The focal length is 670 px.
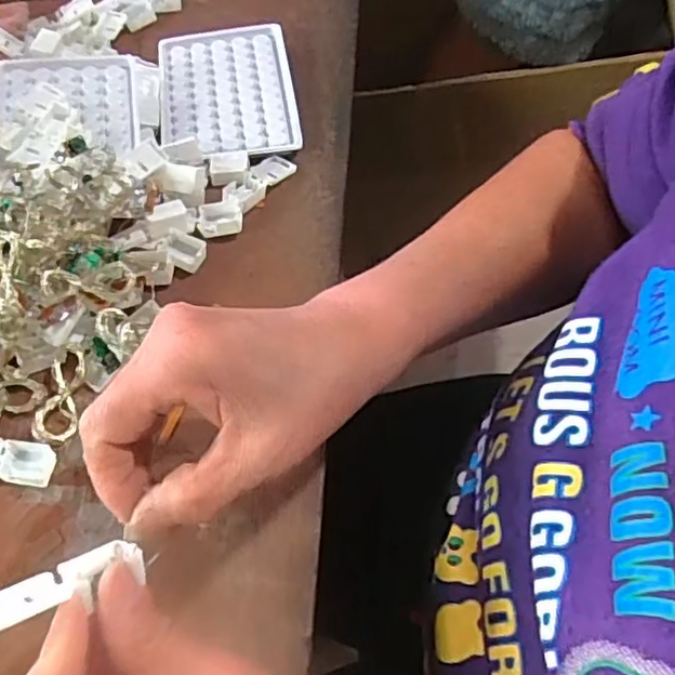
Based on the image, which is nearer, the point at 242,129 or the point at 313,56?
the point at 242,129

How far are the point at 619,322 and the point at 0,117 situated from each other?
36.6 centimetres

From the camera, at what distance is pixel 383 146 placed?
0.69m

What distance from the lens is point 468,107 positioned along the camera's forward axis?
632 millimetres

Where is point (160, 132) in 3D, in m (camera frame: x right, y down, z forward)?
(-0.125, -0.145, 0.446)

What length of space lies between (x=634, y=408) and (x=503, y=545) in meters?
0.07

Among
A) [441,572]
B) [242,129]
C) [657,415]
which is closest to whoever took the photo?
[657,415]

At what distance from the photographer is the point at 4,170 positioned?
350mm

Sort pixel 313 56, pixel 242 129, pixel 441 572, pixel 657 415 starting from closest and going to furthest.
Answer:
1. pixel 657 415
2. pixel 441 572
3. pixel 242 129
4. pixel 313 56

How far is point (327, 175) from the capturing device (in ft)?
1.44

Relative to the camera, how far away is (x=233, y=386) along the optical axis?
9.12 inches

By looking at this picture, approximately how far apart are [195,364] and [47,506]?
0.15m

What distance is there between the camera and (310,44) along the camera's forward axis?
0.51 metres

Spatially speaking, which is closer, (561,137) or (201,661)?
(201,661)

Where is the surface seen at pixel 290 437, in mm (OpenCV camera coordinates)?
(-18, 34, 239)

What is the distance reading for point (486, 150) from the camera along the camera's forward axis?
0.67m

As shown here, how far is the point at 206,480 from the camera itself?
233mm

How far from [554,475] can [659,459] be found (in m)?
0.04

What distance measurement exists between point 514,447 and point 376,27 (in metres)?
0.68

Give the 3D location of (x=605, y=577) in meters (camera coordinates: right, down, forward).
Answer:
(0.078, 0.071, 0.230)

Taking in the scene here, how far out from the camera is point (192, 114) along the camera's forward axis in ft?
1.48

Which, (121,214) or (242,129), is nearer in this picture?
(121,214)

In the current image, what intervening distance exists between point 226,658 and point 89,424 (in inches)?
3.38
